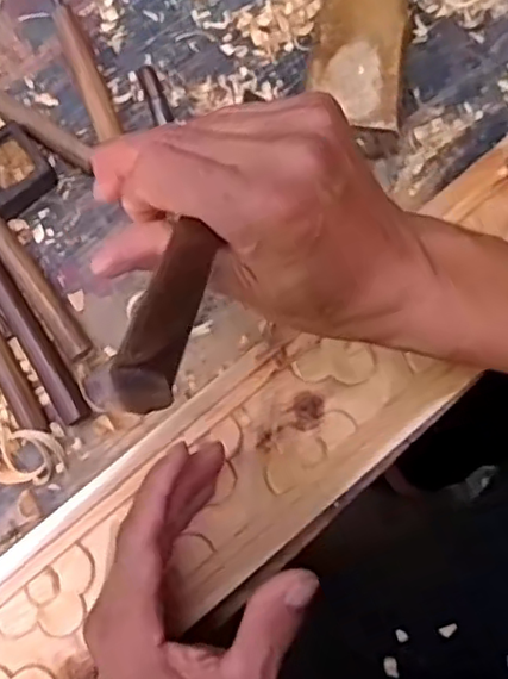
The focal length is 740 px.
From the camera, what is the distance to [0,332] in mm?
466

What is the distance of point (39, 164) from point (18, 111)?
0.168 feet

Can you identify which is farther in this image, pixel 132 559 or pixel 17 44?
pixel 17 44

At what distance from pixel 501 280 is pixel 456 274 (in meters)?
0.022

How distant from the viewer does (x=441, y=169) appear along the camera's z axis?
0.517 metres

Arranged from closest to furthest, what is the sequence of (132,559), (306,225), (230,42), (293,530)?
(306,225) < (132,559) < (293,530) < (230,42)

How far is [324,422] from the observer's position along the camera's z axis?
46.0cm

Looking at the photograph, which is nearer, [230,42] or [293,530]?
[293,530]

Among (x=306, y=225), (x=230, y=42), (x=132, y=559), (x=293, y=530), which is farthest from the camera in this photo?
(x=230, y=42)

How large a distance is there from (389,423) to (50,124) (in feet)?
0.970

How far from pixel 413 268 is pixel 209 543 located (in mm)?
219

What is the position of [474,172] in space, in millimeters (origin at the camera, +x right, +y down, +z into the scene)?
(140, -109, 489)

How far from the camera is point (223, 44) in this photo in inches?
20.23

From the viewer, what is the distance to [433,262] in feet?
1.044

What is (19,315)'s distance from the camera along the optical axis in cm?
46.5

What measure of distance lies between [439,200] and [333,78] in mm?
103

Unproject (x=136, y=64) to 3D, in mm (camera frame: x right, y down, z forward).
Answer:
(-84, -198, 507)

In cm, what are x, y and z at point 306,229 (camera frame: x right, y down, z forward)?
(1.8, -4.0, 26.6)

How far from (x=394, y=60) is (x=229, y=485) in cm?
28.7

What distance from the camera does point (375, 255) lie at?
0.303 m

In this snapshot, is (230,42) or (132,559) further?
(230,42)

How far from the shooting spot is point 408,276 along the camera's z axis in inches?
12.28

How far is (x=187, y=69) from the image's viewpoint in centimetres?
50.8
